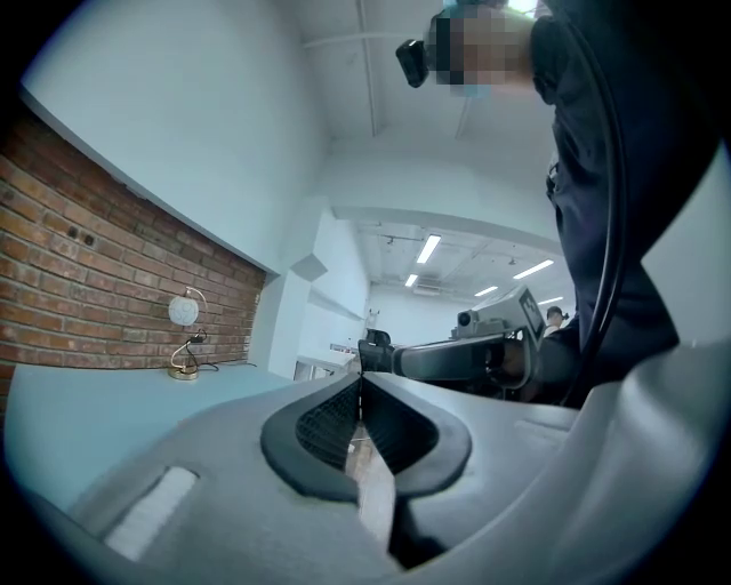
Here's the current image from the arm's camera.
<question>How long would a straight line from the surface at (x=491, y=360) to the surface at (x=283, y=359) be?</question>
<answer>141 cm</answer>
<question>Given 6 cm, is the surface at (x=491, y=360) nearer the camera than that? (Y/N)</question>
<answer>N</answer>
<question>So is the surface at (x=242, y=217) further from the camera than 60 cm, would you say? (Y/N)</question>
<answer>Y</answer>
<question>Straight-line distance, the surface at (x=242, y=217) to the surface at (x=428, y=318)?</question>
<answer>441 cm</answer>
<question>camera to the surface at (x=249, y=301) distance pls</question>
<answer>108 cm</answer>
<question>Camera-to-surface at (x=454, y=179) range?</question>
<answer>129 cm</answer>
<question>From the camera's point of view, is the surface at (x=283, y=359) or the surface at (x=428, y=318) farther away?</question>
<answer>The surface at (x=428, y=318)</answer>
